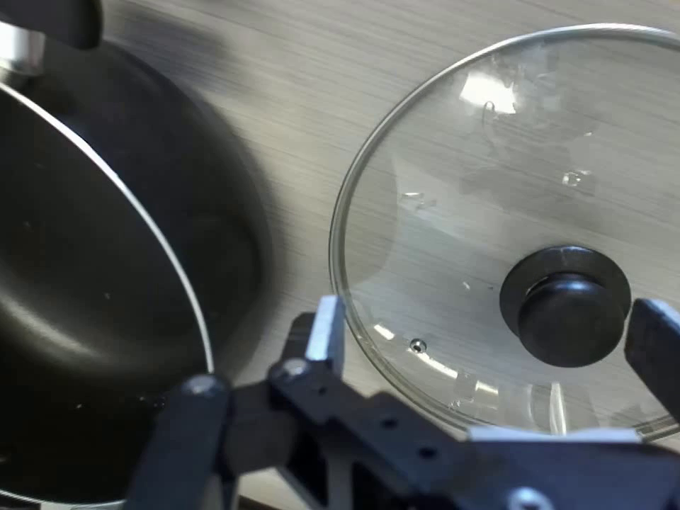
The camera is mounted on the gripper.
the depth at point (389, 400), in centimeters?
9.8 centimeters.

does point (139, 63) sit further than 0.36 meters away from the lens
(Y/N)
N.

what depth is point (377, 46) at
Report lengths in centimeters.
25.3 centimeters.

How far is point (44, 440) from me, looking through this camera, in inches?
13.2 inches.

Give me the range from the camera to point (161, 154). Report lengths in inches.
8.9 inches.

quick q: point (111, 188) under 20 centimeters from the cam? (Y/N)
N.

